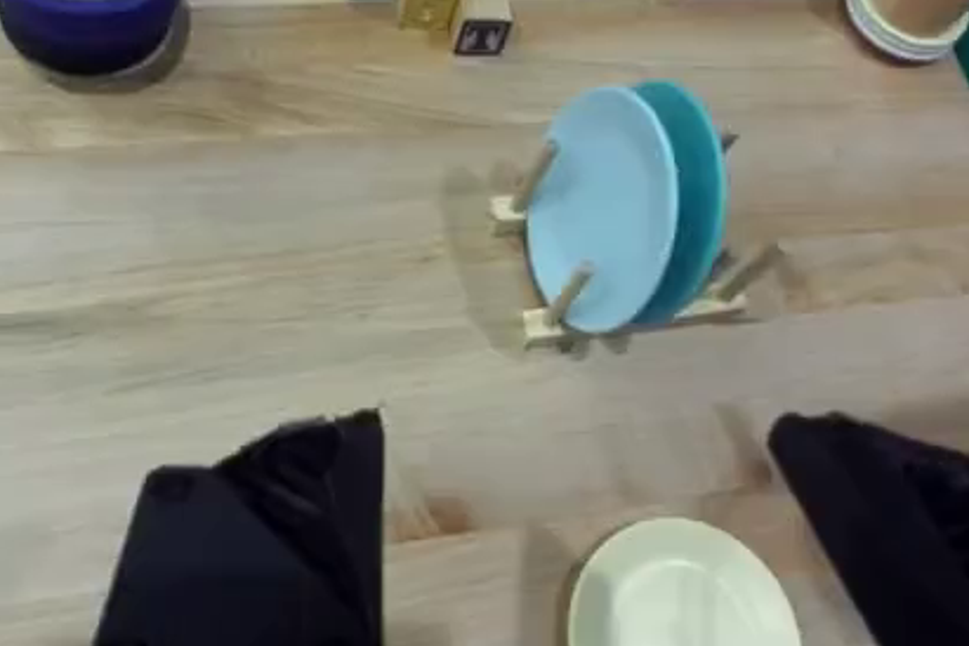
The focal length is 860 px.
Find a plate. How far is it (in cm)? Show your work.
Location: (677, 600)
Opposite edges: (579, 582), (796, 625)
Apparent span = sqrt((796 - 579)^2 + (625 - 582)^2) = 221 px
Actual span ≈ 11.1 cm
Depth = focal length * actual span / apparent span = 860 * 11.1 / 221 = 43.2 cm
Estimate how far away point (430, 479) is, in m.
0.419
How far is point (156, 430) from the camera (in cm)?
40.7
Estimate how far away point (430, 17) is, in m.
0.509
